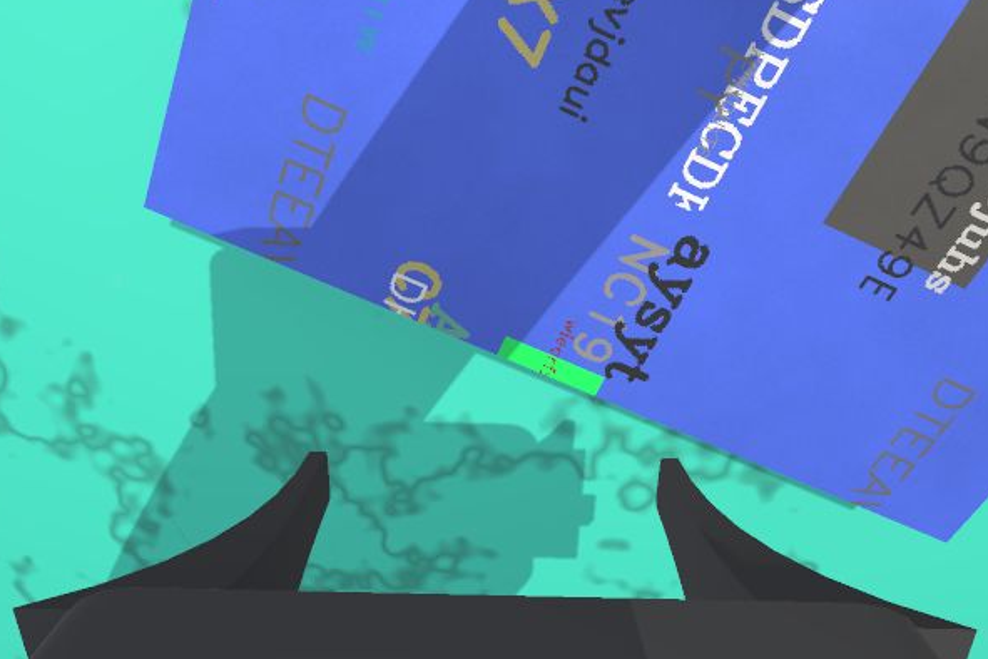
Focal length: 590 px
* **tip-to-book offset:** 31 mm right, then 67 mm up, then 19 mm forward
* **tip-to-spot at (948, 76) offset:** 87 mm right, then 80 mm up, then 16 mm forward
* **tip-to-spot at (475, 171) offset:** 4 mm left, then 61 mm up, then 20 mm forward
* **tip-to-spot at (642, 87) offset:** 29 mm right, then 78 mm up, then 19 mm forward
